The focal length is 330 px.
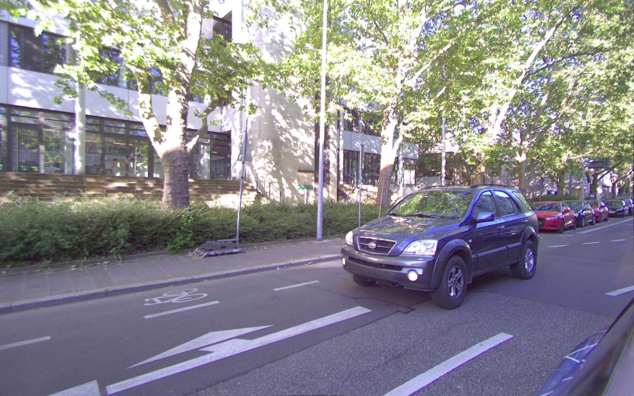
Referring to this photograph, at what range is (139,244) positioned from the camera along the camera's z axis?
741 centimetres

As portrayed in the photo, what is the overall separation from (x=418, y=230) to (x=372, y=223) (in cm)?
84

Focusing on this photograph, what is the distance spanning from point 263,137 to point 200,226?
11.5m

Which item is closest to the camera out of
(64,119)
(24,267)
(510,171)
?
(24,267)

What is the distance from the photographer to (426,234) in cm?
455

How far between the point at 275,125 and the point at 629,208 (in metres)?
30.1

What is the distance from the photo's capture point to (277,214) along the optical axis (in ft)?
35.6

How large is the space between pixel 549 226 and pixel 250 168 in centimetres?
1514

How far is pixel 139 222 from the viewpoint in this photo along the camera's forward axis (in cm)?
745

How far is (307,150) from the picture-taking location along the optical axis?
68.0 feet

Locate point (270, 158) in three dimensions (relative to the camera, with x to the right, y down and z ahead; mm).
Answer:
(-2435, -1992, 19141)

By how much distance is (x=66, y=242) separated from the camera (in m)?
6.41

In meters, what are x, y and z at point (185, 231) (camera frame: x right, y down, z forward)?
(-3.12, 0.88, 8.00)

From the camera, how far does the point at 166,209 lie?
8430 millimetres

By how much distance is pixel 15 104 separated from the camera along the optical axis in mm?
15615

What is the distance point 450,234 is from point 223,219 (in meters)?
6.39

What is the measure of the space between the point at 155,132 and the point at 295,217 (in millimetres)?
4796

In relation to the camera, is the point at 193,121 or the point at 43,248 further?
the point at 193,121

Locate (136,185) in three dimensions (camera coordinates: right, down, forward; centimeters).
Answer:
(-786, -38, 1465)

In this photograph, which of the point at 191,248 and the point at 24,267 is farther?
the point at 191,248

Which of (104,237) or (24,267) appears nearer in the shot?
(24,267)

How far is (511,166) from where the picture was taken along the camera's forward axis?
5005 centimetres

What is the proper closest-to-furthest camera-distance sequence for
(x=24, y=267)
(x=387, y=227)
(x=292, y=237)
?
(x=387, y=227) → (x=24, y=267) → (x=292, y=237)
